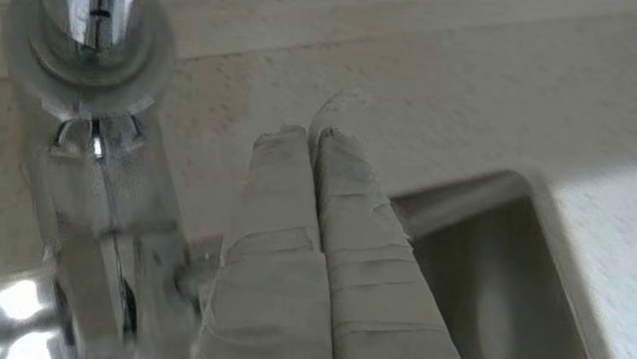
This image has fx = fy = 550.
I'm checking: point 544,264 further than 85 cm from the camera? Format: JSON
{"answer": false}
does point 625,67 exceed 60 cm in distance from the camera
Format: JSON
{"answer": false}
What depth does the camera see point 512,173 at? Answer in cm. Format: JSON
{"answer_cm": 37.6}
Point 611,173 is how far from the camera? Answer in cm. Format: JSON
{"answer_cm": 40.4}
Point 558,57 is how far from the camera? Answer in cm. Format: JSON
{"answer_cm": 41.7}
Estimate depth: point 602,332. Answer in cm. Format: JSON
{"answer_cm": 36.6}
